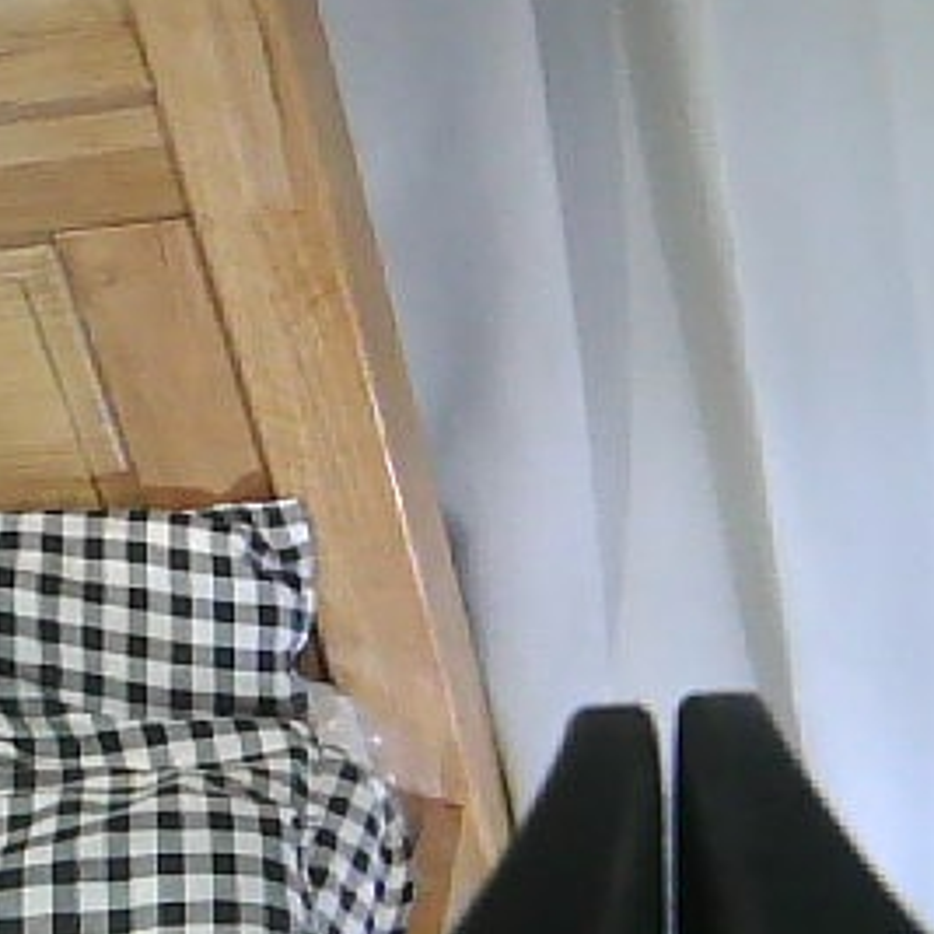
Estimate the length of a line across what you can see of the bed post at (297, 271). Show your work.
True size ≈ 7.7 cm
Endpoints: (217, 292), (377, 252)
Apparent size = √((377 − 217)² + (292 − 252)²) = 165 px
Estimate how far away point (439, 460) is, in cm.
92.6
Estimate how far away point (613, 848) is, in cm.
9.5
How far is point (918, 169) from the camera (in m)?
0.859
